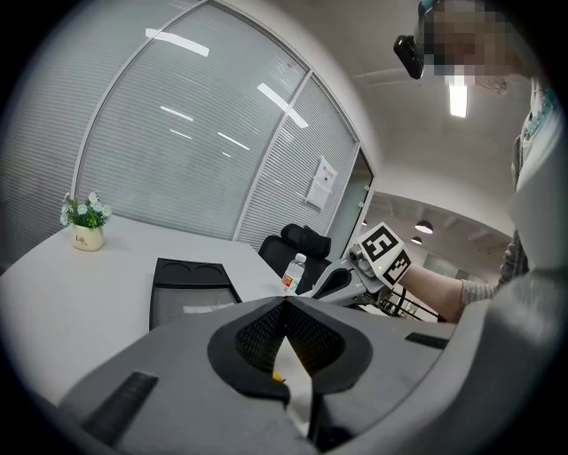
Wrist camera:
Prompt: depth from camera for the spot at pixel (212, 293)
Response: Roughly 11.9 in.

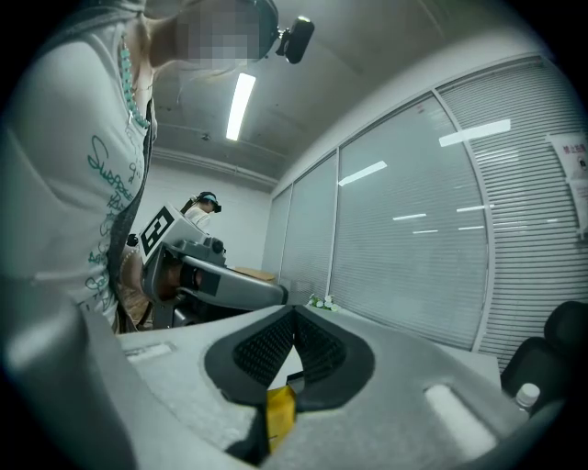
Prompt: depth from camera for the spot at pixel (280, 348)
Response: Roughly 3.3 in.

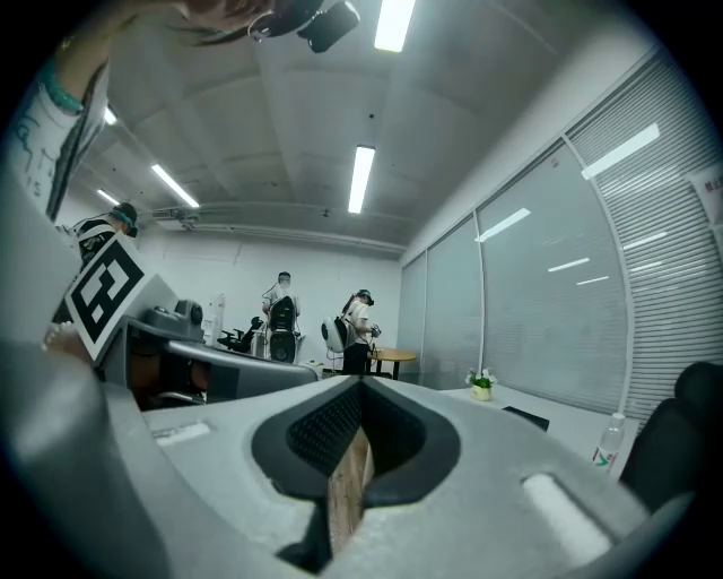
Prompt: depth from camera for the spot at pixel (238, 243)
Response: Roughly 142.2 in.

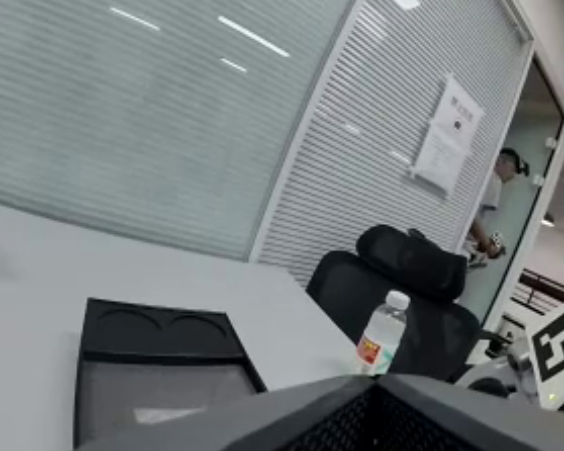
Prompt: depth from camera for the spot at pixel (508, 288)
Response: Roughly 74.3 in.

